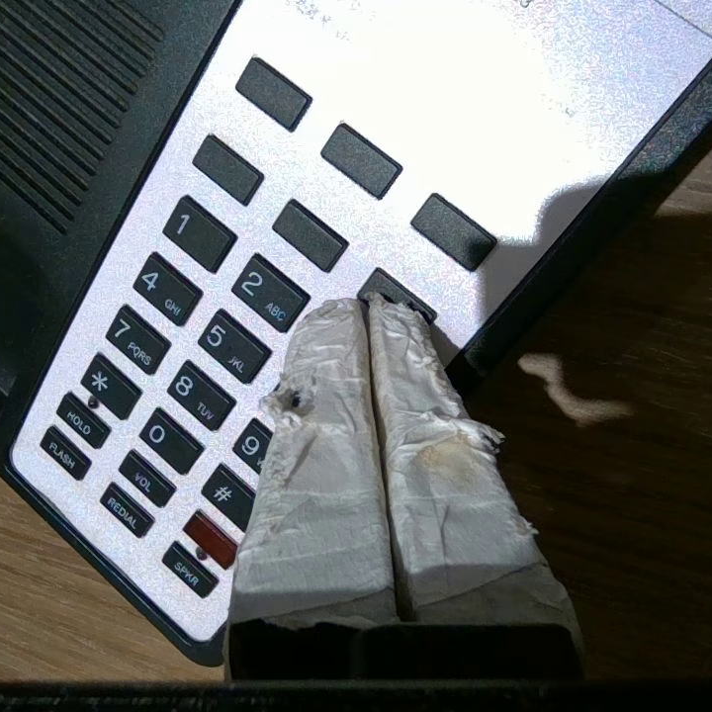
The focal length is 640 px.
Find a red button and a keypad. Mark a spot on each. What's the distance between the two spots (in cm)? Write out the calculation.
Red button: at (202, 530), depth ~ 14.7 cm
Keypad: at (162, 285), depth ~ 13.7 cm
Difference in the image plane ~ 5.6 cm
Depth difference = 14.7 - 13.7 = 1.0 cm
Straight-line distance = sqrt(difference in the image plane**2 + depth difference**2) = sqrt(5.6**2 + 1.0**2) = 5.7 cm
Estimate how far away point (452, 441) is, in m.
0.089
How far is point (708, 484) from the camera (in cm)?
14.2
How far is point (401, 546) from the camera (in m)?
0.078
